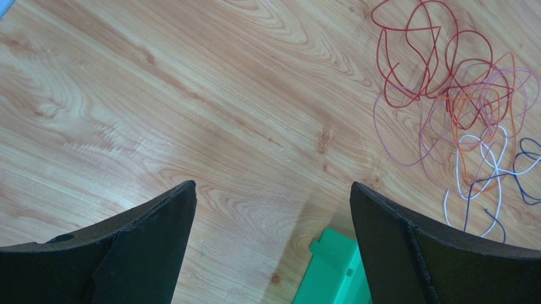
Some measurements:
Which sits in front relative to the camera, the spot at column 334, row 38 or the spot at column 461, row 270? The spot at column 461, row 270.
Please report the distance between the lens and the spot at column 426, row 172. I need it in mm. No need to be exact. About 384 mm.
Report the depth value at the spot at column 519, row 50. I need it in mm. No need to be exact. About 445 mm.
How far is the spot at column 34, row 39 from me, looking through this camera (mm)? No need to be exact. About 244 mm.
The spot at column 70, row 239 is less than 30 mm from camera, true? No.
Could you check if the spot at column 294, row 106 is closer to the camera than 100 mm? No.
